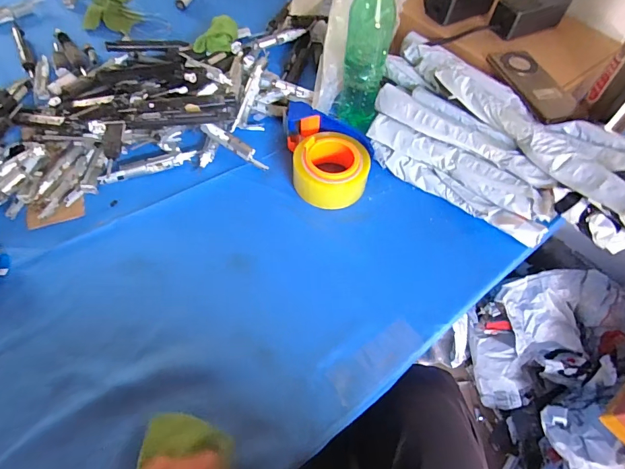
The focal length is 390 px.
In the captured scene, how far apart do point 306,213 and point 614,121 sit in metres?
0.475

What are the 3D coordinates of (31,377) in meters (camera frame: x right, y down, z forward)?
(-0.278, 0.142, 0.382)

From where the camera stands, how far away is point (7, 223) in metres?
0.484

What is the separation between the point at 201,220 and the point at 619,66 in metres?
0.612

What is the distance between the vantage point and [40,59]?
0.664 m

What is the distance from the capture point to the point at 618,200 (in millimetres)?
412

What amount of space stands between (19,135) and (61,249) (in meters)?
0.214

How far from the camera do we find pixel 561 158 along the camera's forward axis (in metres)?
0.460

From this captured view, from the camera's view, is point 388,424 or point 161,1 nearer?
point 388,424

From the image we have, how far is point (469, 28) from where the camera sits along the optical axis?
65.8 centimetres

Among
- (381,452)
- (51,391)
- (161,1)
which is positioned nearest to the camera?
(51,391)

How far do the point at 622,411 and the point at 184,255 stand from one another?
0.788 m

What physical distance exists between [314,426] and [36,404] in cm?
26.6

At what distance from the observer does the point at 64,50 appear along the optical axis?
2.229ft

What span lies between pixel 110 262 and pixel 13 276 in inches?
4.14

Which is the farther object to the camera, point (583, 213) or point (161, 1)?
point (161, 1)

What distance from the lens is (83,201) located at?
51.0cm

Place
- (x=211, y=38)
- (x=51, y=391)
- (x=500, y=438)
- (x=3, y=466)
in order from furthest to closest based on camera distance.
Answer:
(x=500, y=438) > (x=211, y=38) > (x=51, y=391) > (x=3, y=466)

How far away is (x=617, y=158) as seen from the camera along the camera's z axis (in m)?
0.484

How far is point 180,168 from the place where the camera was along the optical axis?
1.809ft

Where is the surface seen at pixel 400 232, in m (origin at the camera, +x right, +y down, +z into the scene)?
(0.119, -0.003, 0.520)

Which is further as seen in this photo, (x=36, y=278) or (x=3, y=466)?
(x=36, y=278)

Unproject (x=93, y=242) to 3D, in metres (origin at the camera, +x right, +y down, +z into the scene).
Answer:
(-0.271, 0.011, 0.482)
